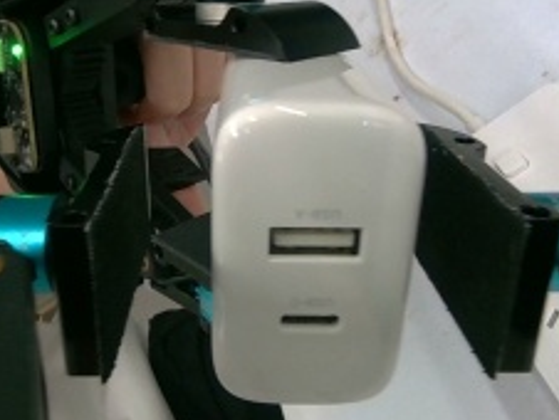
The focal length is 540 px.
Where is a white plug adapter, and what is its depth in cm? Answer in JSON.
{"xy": [320, 164], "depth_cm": 7.9}
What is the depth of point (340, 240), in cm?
8.4
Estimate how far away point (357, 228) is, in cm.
8.3
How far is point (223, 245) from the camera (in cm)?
8.5
